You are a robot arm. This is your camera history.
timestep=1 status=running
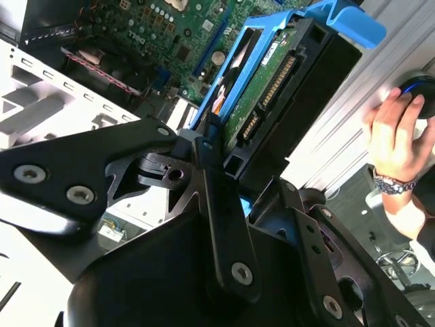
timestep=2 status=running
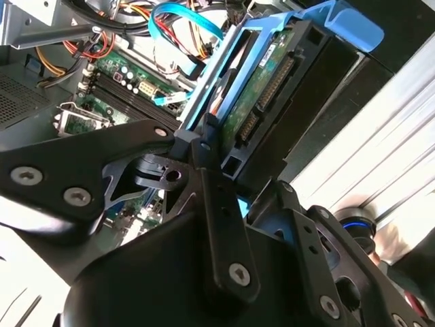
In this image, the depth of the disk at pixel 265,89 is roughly 11.6 cm.
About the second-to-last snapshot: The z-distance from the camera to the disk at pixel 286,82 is 11.5 cm.
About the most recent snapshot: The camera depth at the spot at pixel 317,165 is 40.4 cm.
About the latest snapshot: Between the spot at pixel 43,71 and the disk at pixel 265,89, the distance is 38.3 cm.
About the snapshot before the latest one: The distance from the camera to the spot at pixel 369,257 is 10.4 cm.
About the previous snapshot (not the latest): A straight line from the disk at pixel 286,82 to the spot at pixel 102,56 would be 28.2 cm long.
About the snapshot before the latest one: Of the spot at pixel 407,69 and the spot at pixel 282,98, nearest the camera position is the spot at pixel 282,98.
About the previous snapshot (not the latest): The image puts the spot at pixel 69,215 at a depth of 6.4 cm.
